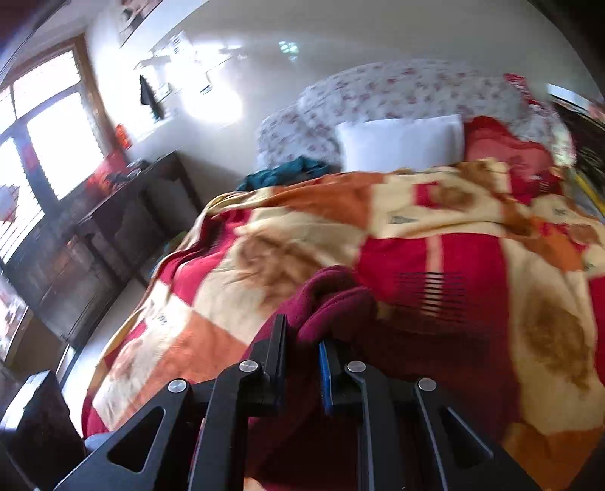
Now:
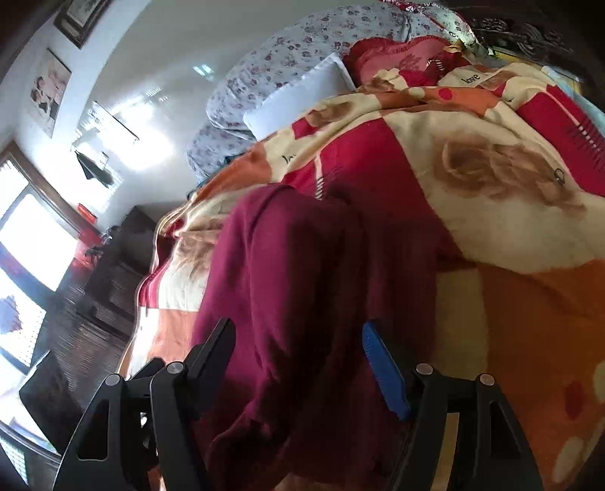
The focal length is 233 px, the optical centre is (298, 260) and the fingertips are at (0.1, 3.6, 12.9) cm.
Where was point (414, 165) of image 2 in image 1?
[513, 309]
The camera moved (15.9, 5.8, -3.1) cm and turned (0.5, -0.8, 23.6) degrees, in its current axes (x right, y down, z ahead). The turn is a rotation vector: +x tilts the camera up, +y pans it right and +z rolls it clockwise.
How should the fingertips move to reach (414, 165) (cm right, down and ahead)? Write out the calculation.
In image 1: (513, 309)
Lens distortion: too large to triangulate
Depth by eye ≈ 23.4 cm
Right of the camera ≈ 13.8 cm
Down from the camera ≈ -11.2 cm
Offset = (right, down, depth) - fingertips = (13.8, -11.2, 23.4) - (0.1, 3.6, 12.9) = (13.7, -14.8, 10.5) cm
Would closing now pinch that exact spot? no
